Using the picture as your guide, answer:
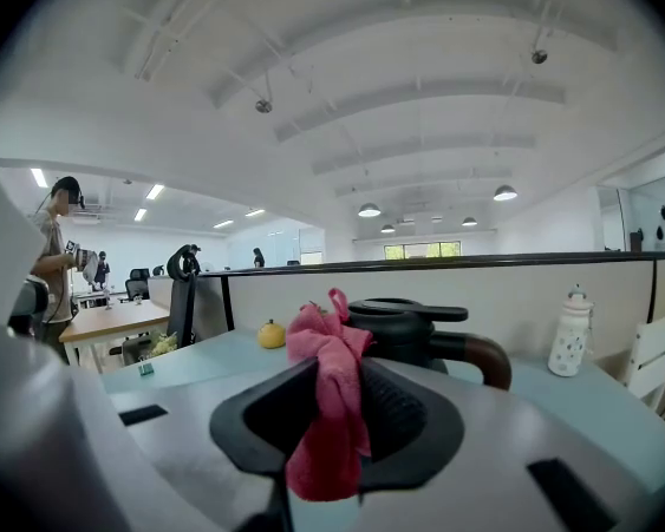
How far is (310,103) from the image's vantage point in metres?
2.340

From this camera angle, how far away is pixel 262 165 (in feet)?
10.781

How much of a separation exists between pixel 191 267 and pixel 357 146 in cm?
405.0

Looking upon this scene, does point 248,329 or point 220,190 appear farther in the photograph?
point 220,190

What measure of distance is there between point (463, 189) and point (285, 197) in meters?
5.027

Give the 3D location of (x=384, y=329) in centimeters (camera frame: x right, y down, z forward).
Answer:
(3.9, 4.8, 12.6)

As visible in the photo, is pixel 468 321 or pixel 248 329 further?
pixel 248 329

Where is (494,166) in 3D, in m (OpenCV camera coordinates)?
(4.159, -2.607, 3.271)

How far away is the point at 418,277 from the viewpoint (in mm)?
427

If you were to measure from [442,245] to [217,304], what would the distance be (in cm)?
624.9

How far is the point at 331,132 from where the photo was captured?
121.26 inches

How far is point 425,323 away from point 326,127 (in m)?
3.920

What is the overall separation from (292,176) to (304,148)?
2.467ft

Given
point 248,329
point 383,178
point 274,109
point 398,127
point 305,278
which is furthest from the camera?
point 383,178

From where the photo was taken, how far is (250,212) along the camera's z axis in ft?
17.494

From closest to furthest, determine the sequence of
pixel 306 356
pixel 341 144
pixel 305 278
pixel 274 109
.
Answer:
pixel 306 356
pixel 305 278
pixel 274 109
pixel 341 144

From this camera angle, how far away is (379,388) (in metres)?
0.080

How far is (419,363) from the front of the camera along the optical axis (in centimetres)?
12.0

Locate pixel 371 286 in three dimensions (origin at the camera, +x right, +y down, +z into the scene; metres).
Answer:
(0.107, 0.056, 0.482)

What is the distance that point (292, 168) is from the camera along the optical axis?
391.0 cm

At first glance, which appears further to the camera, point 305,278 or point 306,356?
point 305,278

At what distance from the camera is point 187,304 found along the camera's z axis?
618mm
